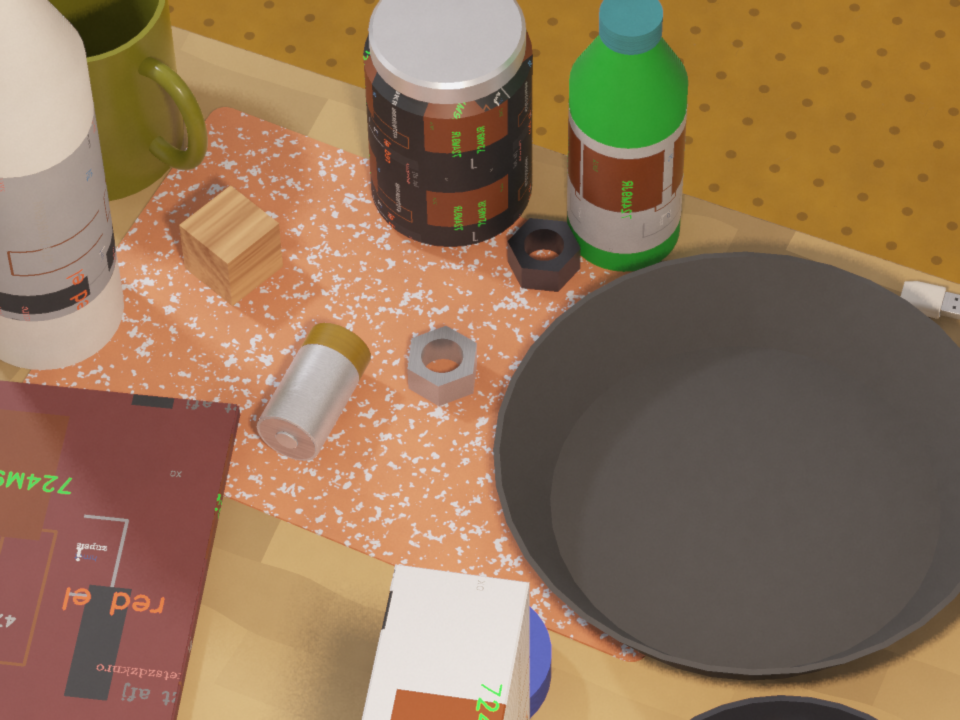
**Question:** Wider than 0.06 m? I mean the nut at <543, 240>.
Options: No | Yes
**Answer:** No

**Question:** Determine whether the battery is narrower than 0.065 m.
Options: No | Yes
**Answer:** Yes

